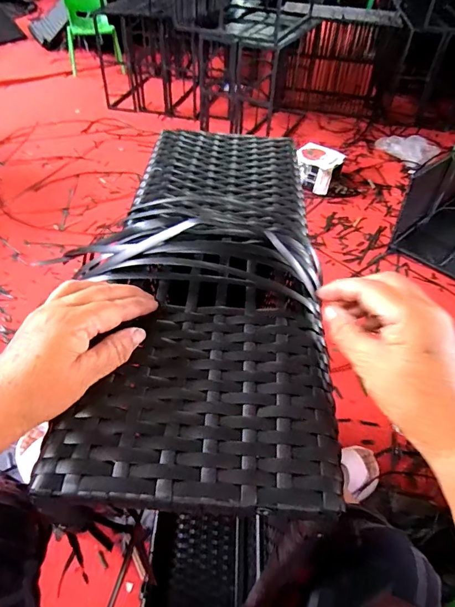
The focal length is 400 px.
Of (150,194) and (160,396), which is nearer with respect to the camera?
(160,396)

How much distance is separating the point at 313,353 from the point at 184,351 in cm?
9.9

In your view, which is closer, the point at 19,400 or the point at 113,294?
the point at 19,400

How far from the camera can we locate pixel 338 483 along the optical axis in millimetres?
247

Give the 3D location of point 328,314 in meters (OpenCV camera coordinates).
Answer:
(0.075, 0.008, 0.299)

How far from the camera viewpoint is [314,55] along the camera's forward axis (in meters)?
2.292

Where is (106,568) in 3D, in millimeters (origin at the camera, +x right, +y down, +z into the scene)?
(-230, 503, 768)

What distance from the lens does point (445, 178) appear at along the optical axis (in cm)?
151.1

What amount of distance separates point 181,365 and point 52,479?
10.9 cm

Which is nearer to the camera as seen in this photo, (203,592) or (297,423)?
(297,423)

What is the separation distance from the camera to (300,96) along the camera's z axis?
2415 mm

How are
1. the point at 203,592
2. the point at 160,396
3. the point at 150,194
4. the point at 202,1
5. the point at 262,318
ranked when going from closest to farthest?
the point at 160,396 → the point at 262,318 → the point at 150,194 → the point at 203,592 → the point at 202,1

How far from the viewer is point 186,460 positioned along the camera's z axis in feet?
0.823

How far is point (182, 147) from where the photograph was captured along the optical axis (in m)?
0.525

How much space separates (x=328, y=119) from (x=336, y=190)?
83.9 centimetres

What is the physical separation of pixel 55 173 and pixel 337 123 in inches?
61.37

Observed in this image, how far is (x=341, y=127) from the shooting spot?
2288mm

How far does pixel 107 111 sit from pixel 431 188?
1.814 metres

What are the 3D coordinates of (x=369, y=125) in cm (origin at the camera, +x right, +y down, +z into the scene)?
(80.5, -100.9, 229.4)

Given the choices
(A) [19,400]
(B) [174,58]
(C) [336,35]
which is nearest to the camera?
(A) [19,400]

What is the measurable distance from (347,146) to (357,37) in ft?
2.189

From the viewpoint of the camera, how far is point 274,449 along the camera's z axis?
10.10 inches

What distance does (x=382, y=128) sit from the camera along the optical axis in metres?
2.264
